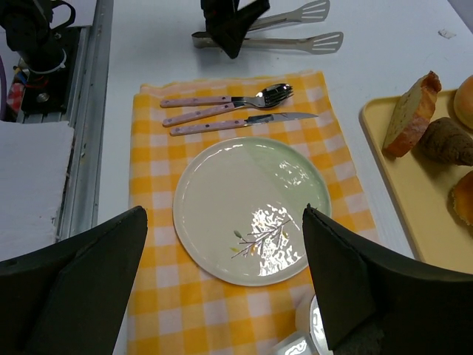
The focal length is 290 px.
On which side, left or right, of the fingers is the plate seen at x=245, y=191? I'm going with right.
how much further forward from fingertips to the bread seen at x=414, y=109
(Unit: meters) 0.235 m or so.
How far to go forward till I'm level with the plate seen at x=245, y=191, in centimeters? Approx. 16.0 cm.
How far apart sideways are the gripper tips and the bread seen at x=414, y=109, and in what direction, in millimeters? 241 mm to the right.
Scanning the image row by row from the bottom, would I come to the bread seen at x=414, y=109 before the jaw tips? No.
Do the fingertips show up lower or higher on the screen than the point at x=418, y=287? The fingertips are higher in the photo.
